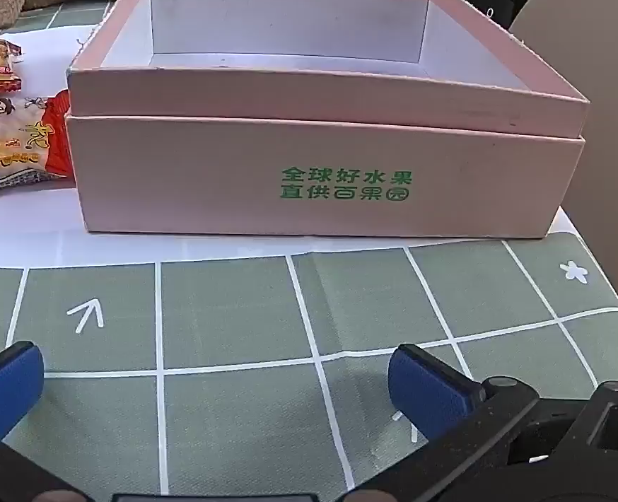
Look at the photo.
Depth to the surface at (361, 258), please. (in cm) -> Close to 20.0cm.
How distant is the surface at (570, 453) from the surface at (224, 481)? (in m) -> Somewhere around 0.091m.
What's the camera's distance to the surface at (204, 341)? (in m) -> It's about 0.162m away.
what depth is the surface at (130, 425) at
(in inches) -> It's 5.3in away.
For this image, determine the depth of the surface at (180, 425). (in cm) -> Somewhere near 13.8cm.
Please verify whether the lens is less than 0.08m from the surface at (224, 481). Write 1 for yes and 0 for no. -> 0
